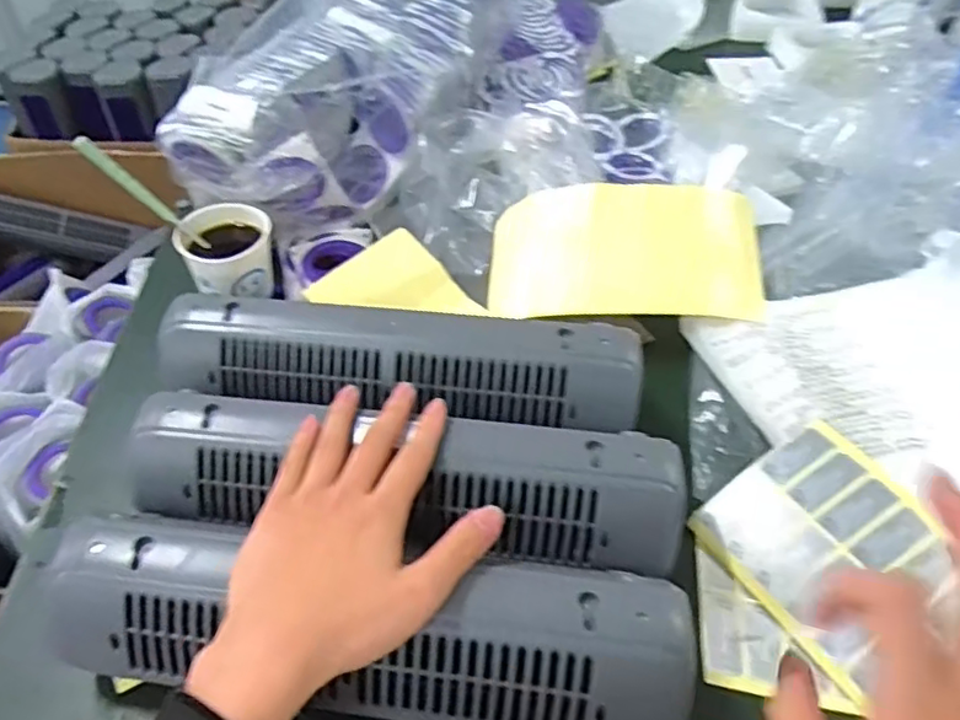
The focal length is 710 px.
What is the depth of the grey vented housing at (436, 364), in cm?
46.1
